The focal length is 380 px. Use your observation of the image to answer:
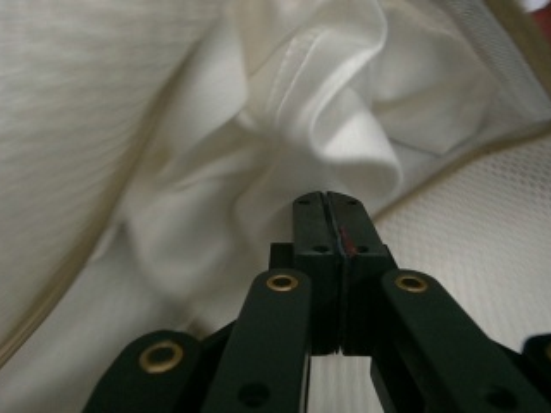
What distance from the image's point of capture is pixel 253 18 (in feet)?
0.450

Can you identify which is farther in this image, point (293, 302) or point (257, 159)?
point (257, 159)

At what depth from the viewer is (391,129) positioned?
0.499 ft

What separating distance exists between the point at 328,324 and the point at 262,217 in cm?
5.0

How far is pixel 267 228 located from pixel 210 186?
0.024 metres

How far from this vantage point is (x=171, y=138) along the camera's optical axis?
0.129 metres

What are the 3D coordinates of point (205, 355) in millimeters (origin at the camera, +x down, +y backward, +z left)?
(24, -61, 11)

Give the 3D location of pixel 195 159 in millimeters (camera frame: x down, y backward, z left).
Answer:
(-16, -127, 27)

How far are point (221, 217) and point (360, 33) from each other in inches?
3.33

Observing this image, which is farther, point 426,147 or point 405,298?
point 426,147

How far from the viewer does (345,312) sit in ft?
0.268

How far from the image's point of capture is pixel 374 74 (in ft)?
0.484

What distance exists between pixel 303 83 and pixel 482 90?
0.081m

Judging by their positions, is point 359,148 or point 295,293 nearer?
point 295,293

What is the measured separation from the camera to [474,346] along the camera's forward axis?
2.18 inches

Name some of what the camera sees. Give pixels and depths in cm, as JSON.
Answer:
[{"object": "white garment", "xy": [328, 110], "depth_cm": 12.6}]

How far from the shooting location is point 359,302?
0.265 feet

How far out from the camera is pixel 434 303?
6.6 centimetres
